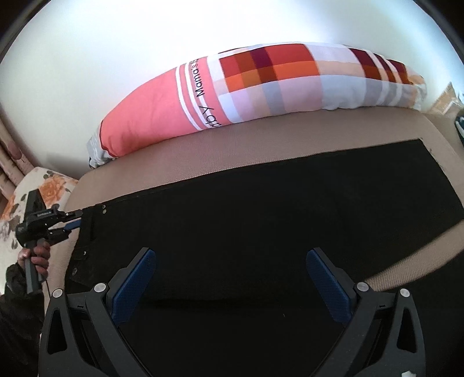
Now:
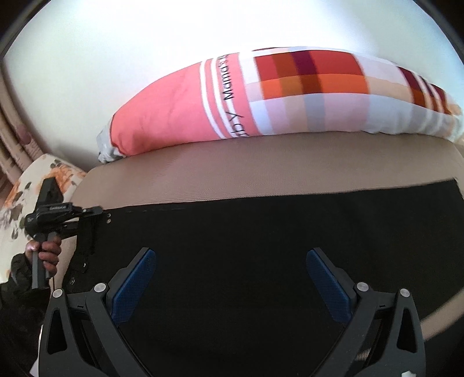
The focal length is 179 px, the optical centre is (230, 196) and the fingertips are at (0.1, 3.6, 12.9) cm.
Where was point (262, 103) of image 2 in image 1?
[228, 95]
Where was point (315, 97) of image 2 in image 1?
[272, 84]
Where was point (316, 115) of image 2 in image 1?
[275, 100]
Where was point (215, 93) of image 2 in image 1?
[189, 92]
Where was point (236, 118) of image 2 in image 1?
[208, 110]
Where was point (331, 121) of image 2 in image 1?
[290, 104]
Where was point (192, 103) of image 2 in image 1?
[171, 102]
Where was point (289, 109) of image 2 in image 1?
[252, 97]
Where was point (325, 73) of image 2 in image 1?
[280, 64]
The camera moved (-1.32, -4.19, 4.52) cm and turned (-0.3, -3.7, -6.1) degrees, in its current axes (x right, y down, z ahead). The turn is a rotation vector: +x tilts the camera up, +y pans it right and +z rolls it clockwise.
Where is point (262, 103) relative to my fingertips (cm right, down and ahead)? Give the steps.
Match in image 1: (228, 95)
Lens distortion: too large to triangulate
Depth ≈ 24.0 cm
Right of the camera ≈ 4.7 cm
Down from the camera ≈ -14.1 cm
Offset = (right, down, depth) - fingertips = (4.7, -14.1, 24.0) - (0.1, 3.6, 12.9) = (4.6, -17.7, 11.1) cm
Would the fingertips close on that exact spot? no
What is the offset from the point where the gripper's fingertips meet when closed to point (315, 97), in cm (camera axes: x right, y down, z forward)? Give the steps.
Match in image 1: (272, 84)
Lens distortion: too large to triangulate
Depth ≈ 21.0 cm
Right of the camera ≈ 12.4 cm
Down from the camera ≈ -14.6 cm
Offset = (right, down, depth) - fingertips = (12.4, -14.6, 21.0) - (0.1, 3.6, 12.9) = (12.3, -18.2, 8.1) cm
Would the fingertips close on that exact spot? no
